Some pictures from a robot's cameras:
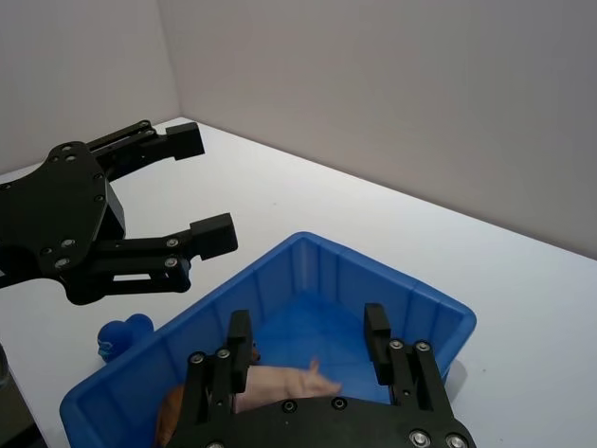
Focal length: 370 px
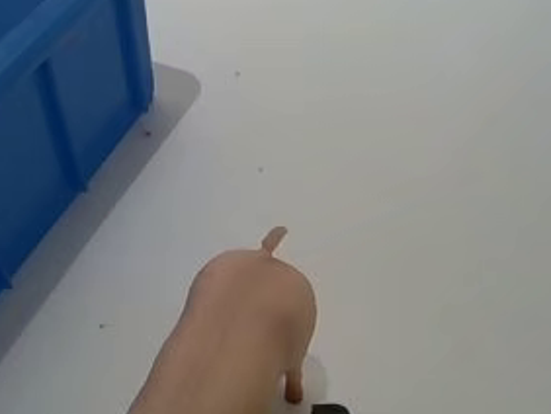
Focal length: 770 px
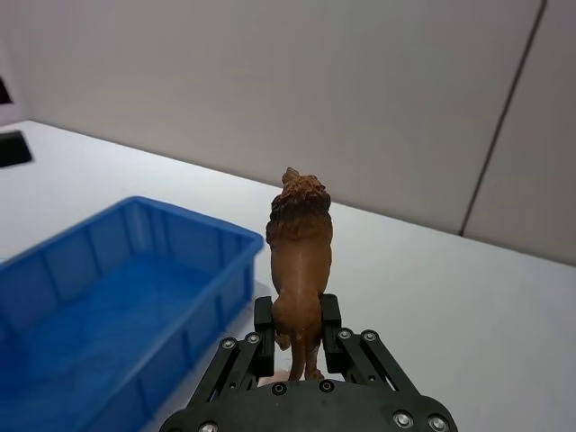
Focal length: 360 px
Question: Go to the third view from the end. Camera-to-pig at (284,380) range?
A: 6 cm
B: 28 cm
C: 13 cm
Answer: B

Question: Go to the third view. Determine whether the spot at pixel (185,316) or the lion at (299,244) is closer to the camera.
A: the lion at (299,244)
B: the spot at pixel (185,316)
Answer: A

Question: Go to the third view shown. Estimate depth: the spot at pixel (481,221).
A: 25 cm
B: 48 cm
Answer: B

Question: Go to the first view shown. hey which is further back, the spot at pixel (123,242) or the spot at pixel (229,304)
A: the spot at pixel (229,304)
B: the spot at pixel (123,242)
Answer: A

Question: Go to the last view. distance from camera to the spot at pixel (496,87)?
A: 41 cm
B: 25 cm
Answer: A

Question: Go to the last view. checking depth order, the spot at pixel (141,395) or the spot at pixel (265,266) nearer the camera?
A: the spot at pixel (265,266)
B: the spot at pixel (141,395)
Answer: B

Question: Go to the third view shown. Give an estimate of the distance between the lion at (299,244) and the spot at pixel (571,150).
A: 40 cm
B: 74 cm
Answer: A

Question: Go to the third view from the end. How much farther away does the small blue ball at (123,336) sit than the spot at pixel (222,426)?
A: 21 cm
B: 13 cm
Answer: A

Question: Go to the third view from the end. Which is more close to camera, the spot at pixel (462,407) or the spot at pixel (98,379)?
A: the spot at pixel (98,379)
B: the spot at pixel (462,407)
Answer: A

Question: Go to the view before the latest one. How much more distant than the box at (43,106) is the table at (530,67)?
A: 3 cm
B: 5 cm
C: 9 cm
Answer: C

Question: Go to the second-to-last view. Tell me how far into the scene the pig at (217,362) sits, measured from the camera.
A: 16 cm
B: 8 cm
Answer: A

